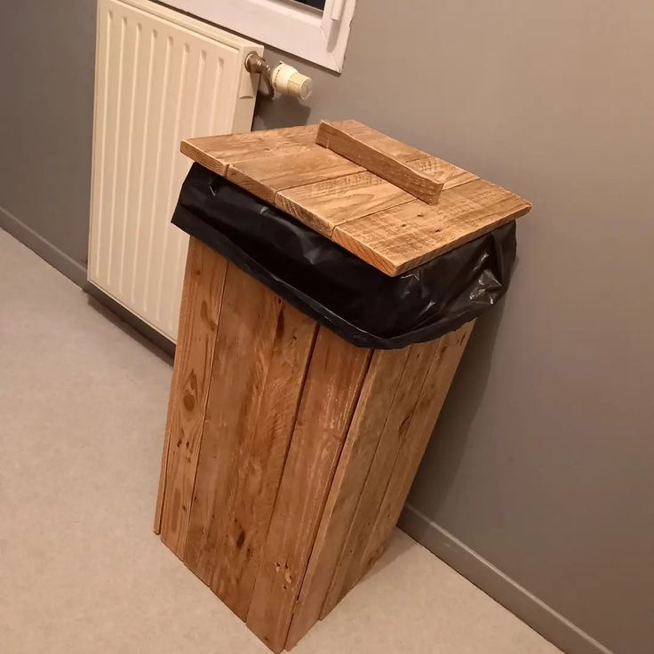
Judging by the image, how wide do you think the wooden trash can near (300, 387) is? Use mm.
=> About 395 millimetres.
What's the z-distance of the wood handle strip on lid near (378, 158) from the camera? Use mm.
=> The depth is 1446 millimetres.
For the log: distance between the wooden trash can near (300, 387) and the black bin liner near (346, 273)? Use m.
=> Roughly 0.207 metres.
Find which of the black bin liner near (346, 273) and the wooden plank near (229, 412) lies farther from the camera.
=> Farther: the wooden plank
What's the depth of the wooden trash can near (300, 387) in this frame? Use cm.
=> Maybe 141.4 centimetres.
